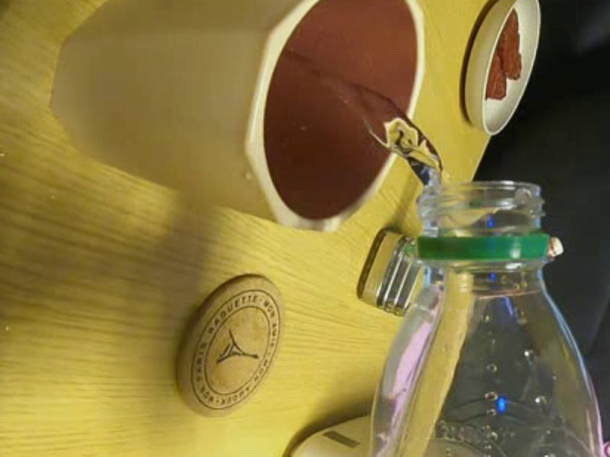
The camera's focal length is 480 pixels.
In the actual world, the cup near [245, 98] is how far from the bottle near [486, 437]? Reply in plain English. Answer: Taking depth into account, the cup near [245, 98] and the bottle near [486, 437] are 91 mm apart.
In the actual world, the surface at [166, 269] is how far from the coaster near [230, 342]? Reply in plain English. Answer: Taking depth into account, the surface at [166, 269] and the coaster near [230, 342] are 76 mm apart.
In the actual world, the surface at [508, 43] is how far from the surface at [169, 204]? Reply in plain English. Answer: Taking depth into account, the surface at [508, 43] and the surface at [169, 204] are 473 mm apart.
